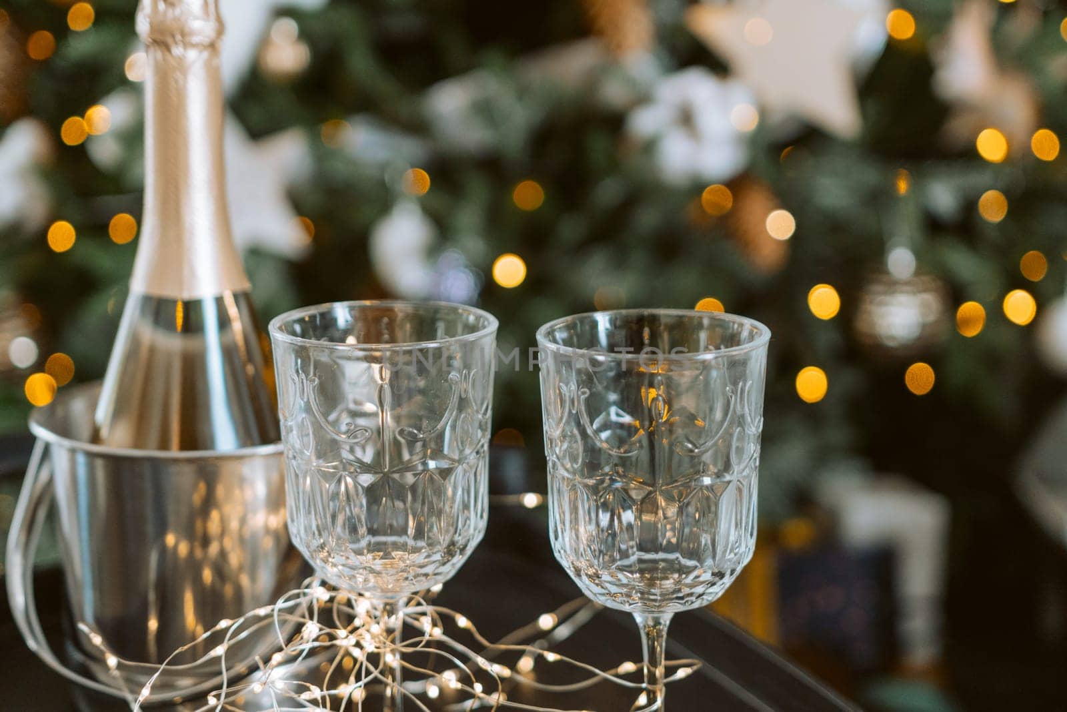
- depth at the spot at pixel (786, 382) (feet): 5
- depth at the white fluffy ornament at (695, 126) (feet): 4
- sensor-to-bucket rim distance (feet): 2
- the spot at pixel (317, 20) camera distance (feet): 4
